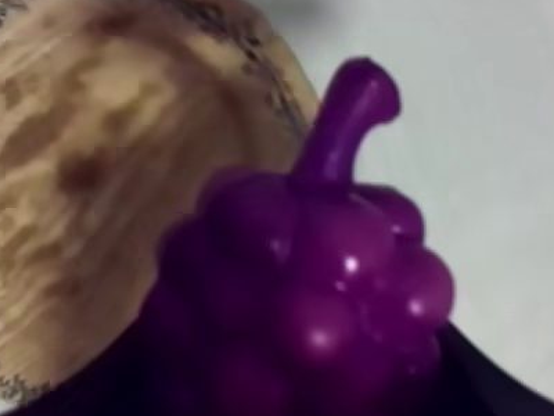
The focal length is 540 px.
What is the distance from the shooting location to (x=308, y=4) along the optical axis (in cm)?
34.2

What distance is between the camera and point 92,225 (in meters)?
0.325

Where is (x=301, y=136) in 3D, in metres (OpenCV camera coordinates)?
(0.015, -0.045, 0.341)

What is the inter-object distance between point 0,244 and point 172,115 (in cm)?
13.9

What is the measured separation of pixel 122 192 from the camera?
1.074 ft

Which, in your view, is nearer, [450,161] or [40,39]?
[40,39]

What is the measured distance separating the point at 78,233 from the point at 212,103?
4.64 inches

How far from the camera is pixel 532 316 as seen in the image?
1.297 ft

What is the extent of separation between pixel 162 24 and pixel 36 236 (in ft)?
0.510

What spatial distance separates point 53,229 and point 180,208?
0.274 feet

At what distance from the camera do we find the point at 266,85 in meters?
0.335

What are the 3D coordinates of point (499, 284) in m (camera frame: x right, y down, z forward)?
(0.170, 0.059, 0.386)

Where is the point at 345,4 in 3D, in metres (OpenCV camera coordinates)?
(0.046, -0.138, 0.347)

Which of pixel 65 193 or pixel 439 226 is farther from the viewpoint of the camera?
pixel 439 226

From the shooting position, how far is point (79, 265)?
0.323 metres

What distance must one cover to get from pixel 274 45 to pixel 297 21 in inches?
1.00

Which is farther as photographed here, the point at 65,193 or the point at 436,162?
the point at 436,162

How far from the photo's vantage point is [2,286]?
0.313 metres

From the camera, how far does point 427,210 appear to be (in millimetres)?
369

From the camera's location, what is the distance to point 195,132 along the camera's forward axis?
0.333m

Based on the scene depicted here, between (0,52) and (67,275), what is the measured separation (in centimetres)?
15.0
